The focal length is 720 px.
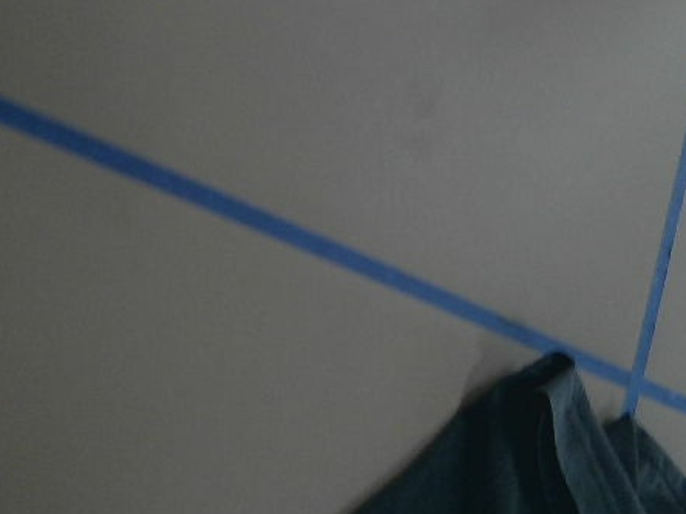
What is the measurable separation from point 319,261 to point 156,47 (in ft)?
0.369

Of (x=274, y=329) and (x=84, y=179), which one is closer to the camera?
(x=84, y=179)

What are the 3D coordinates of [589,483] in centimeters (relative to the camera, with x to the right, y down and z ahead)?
(12.1, 11.2, 35.0)

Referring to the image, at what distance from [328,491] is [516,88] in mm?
222

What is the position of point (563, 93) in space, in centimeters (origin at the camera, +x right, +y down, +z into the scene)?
(12.0, -8.9, 38.8)

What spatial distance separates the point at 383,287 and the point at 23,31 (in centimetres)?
18.1

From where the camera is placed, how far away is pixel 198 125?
0.990 ft

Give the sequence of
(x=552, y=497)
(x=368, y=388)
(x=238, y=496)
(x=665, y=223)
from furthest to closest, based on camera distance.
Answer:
1. (x=665, y=223)
2. (x=552, y=497)
3. (x=368, y=388)
4. (x=238, y=496)

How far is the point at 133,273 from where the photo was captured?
28.7 centimetres

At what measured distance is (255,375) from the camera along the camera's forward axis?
30.5cm

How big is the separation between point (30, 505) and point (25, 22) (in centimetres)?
18.1

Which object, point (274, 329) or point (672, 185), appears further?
point (672, 185)

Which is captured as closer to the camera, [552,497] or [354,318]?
[354,318]

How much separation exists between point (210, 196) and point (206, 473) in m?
0.114

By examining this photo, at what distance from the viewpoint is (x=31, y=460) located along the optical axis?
0.268 metres

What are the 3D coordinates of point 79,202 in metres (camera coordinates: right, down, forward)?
(-0.102, -0.021, 0.280)

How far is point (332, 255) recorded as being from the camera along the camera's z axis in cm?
32.4

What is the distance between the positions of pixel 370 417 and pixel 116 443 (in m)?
0.109

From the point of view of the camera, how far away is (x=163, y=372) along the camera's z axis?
290 mm

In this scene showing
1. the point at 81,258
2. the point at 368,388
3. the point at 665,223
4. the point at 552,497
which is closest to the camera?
the point at 81,258

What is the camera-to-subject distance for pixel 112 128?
0.287 meters

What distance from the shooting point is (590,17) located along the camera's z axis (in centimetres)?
40.0

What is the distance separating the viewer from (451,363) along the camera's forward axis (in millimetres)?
345
